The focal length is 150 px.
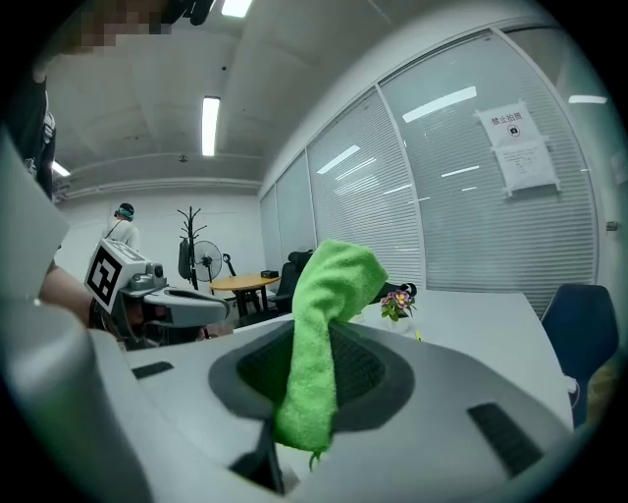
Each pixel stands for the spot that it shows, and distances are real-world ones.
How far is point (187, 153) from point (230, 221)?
1.672 metres

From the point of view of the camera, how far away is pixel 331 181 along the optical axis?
1390mm

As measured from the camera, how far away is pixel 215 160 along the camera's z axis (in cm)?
272.9

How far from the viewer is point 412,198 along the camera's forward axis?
2.645 ft

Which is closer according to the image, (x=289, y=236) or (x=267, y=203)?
(x=289, y=236)

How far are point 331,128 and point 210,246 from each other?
292.5 cm

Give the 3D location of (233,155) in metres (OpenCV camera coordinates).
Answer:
(-1.448, -1.697, 2.220)

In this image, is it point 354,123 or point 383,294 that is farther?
point 354,123

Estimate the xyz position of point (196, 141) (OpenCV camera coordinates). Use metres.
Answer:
(-2.425, -2.242, 2.188)

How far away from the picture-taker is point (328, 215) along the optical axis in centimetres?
148.3

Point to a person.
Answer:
[124,226]

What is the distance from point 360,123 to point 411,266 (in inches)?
48.09

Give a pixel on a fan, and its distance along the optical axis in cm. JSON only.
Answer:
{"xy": [204, 259], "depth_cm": 245.8}

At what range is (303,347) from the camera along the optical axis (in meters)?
0.089

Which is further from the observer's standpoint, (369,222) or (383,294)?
(369,222)

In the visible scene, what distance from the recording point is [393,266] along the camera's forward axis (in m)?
0.963

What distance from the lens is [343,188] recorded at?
49.94 inches

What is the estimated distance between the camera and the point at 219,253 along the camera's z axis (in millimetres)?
2840

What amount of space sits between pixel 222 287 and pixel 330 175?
168.7 centimetres
